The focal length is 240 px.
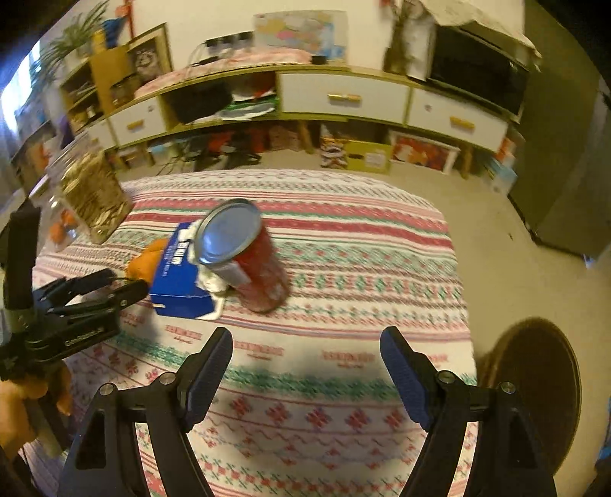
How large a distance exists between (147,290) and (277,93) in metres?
0.839

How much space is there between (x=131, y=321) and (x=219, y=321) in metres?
0.099

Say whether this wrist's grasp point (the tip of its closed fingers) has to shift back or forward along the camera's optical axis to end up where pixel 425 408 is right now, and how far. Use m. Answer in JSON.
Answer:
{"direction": "back", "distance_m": 0.069}

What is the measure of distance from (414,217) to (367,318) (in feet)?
0.487

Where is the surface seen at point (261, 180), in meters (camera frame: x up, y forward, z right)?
(0.118, 0.294, -0.060)

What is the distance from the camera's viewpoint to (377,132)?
0.838 meters

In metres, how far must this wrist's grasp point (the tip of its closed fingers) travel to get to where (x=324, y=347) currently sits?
0.050

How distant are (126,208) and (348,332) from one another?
337 mm

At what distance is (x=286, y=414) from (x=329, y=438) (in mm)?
35

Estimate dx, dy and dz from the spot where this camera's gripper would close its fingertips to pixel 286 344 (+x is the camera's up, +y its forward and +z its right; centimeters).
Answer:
(-2.1, 4.5, -1.6)

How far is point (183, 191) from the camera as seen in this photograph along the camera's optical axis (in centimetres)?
28.4

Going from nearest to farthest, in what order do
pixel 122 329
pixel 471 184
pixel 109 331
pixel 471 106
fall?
pixel 109 331
pixel 122 329
pixel 471 106
pixel 471 184

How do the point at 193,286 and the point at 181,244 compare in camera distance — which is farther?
the point at 181,244

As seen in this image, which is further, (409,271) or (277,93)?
(277,93)

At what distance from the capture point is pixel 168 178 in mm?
308

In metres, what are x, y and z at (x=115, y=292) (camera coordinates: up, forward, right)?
(-0.019, 0.144, -0.156)

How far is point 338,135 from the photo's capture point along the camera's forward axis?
0.815 m

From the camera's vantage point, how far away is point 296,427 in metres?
0.137

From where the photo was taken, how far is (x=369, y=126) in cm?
82.7

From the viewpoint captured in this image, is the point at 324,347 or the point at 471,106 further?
the point at 471,106

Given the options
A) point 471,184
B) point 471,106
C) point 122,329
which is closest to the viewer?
point 122,329

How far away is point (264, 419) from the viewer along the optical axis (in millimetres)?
141

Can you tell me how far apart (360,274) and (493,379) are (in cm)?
18.7

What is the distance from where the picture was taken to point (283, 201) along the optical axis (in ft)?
0.872

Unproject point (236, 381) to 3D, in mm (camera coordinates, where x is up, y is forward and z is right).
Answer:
(-84, 156, -53)

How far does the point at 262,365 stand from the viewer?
0.538ft

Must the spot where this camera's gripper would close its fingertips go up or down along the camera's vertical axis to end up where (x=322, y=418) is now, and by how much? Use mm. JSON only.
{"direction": "down", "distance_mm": 68}
